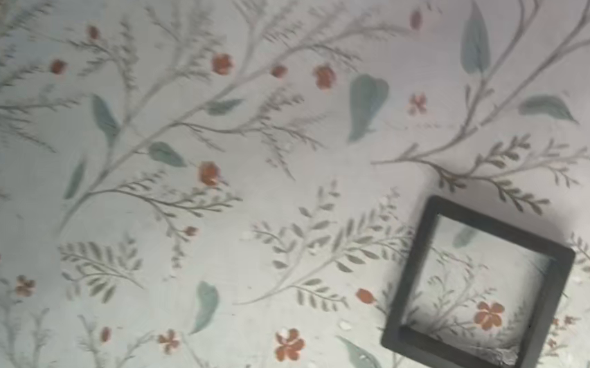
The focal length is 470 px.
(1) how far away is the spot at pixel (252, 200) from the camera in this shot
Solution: 10.3 inches
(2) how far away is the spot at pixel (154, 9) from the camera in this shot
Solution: 11.3 inches
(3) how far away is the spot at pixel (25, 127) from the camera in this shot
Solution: 12.6 inches
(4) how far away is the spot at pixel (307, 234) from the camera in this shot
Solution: 9.8 inches
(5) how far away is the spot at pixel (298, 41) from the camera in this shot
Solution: 10.0 inches
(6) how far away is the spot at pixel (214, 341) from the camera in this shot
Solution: 10.6 inches
